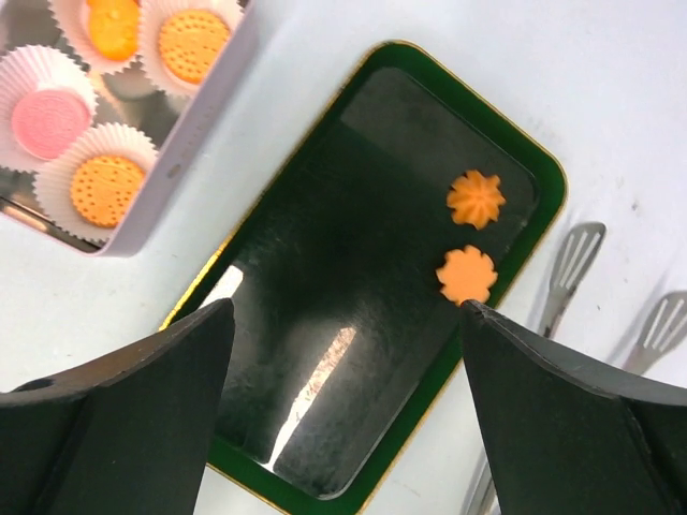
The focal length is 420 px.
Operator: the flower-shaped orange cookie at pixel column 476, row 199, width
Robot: Approximately 1.5 inches.
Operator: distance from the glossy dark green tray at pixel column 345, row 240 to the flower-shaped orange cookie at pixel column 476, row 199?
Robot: About 4.0 inches.
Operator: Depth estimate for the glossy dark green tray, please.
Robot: The depth is 12.0 inches.
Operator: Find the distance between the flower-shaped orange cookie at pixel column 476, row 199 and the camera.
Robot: Somewhere near 12.1 inches.
